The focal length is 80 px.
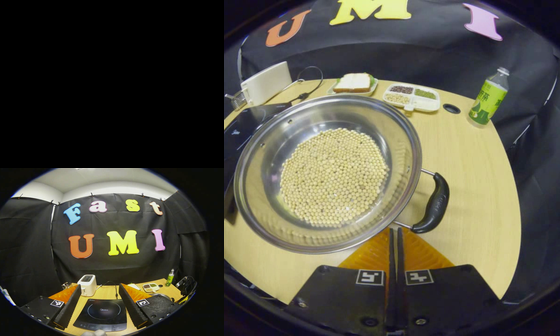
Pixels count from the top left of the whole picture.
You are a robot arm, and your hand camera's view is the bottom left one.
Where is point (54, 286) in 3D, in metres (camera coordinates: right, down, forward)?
(-0.694, 0.494, 0.618)

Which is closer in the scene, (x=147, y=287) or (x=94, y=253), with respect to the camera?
(x=147, y=287)

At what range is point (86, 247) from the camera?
0.77 metres

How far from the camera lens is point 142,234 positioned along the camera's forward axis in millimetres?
785

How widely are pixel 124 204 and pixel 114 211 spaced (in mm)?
187

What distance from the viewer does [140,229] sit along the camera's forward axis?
786mm

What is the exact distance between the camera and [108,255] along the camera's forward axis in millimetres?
781

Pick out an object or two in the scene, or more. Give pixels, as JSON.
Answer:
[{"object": "cooktop", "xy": [102, 312]}]

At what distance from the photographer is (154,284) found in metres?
0.59

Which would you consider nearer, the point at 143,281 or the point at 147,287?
the point at 147,287

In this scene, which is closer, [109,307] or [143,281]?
[109,307]

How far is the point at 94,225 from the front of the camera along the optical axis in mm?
778

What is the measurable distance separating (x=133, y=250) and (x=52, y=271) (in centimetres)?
98.8

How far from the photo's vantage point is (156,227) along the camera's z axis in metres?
0.77

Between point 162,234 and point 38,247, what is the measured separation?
4.799 feet

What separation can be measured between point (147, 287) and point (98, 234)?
2.598ft

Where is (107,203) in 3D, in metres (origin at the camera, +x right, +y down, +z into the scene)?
(-0.033, -0.698, 0.761)

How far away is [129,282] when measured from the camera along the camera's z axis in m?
0.78
